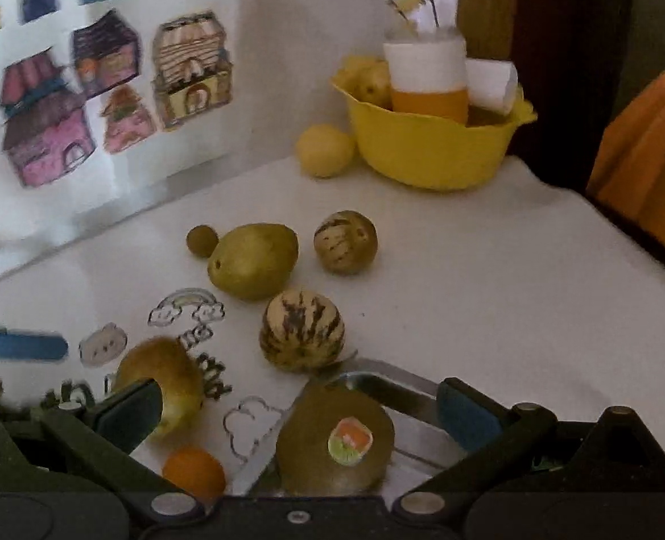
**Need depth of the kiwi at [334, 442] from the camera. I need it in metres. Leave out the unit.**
0.185

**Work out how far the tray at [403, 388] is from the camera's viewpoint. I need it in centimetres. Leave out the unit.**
24.7

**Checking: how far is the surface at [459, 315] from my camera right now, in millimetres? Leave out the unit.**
309

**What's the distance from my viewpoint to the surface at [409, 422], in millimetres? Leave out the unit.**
240

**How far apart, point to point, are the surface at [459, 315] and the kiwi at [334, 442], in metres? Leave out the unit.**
0.162

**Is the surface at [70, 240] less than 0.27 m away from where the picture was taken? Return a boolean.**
False

